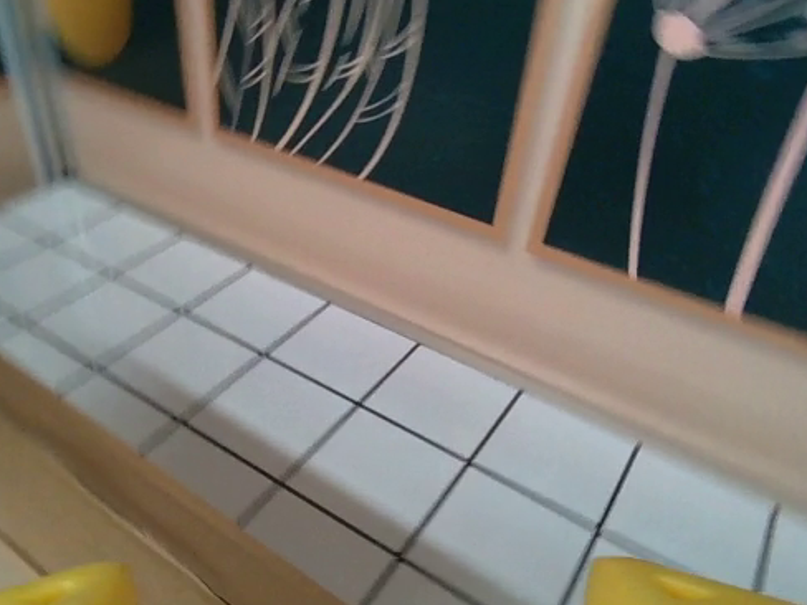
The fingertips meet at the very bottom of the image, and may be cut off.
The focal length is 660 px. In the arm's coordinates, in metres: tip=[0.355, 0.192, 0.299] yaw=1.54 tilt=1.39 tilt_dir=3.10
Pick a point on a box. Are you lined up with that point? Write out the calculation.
Box: at (33, 480)
Spot straight below the gripper: below the picture
Offset right in the picture ≈ -0.121 m
Offset up in the picture ≈ 0.123 m
Picture right, in the arm's axes = (cos(yaw), sin(yaw)) = (cos(1.54), sin(1.54)) = (0.031, 1.000)
Picture up, in the arm's axes = (-sin(yaw), cos(yaw)) = (-1.000, 0.031)
Move = offset right · picture right + offset up · picture up = -0.121 · (0.031, 1.000) + 0.123 · (-1.000, 0.031) = (-0.127, -0.117) m
Target = tip + move = (0.355, 0.192) + (-0.127, -0.117) = (0.228, 0.075) m
Length of the move = √((-0.127)² + (-0.117)²) = 0.173 m
Lined up (within 0.02 m)? 0.173 ≥ 0.02, so no
